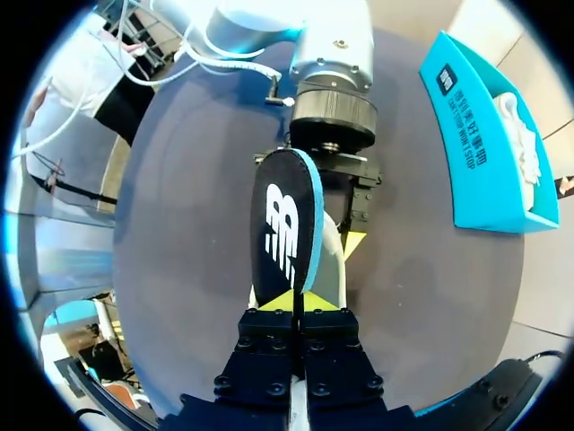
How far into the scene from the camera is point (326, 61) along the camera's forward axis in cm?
13.2

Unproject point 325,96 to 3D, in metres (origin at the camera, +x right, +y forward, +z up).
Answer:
(0.017, 0.108, 0.085)

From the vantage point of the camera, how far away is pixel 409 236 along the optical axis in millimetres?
230

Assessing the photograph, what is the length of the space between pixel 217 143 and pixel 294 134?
0.188m

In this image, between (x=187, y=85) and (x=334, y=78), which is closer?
(x=334, y=78)

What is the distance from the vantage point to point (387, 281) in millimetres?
225

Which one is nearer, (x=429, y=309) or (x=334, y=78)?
(x=334, y=78)

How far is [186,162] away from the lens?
260mm

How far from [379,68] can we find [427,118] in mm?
145

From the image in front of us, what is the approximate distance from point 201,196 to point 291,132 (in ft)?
0.604

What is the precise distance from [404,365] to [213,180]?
424 millimetres

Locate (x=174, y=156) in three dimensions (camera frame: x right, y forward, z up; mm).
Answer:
(-219, 264, 112)

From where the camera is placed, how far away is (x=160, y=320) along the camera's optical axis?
23.2 centimetres

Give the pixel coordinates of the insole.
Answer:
(285, 224)

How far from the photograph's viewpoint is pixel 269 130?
0.258m

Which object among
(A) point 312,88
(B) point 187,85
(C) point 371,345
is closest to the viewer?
(A) point 312,88

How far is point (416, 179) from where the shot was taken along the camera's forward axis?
0.785 feet

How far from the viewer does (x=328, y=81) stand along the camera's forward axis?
13.9cm
